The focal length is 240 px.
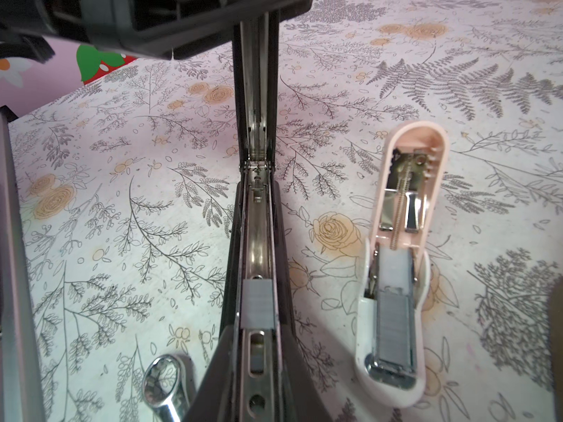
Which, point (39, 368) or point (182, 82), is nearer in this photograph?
point (39, 368)

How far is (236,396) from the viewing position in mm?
63

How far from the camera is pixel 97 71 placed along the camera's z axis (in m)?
0.410

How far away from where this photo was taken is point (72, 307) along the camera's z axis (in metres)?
0.143

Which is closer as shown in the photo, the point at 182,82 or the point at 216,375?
the point at 216,375

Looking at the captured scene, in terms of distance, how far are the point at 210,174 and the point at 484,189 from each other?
0.640 feet

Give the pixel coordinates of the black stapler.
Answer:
[257, 225]

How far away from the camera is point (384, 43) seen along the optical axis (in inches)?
11.89

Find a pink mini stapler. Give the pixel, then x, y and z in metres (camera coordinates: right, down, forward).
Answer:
(396, 292), at (0.052, 0.035, 0.116)

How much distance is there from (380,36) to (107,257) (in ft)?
1.263

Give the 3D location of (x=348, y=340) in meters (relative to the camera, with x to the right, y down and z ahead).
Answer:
(0.032, 0.060, 0.122)

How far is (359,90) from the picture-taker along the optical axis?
9.79 inches

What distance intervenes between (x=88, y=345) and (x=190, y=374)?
6.8 cm

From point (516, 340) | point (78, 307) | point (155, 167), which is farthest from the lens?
point (155, 167)

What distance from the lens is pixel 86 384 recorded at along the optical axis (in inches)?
4.68

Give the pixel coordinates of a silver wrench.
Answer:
(165, 384)

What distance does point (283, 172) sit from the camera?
0.194 metres

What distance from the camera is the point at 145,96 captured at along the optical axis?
0.304 m

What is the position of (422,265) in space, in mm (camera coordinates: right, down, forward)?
(63, 23, 116)

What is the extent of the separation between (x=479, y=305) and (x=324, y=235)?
8.0cm
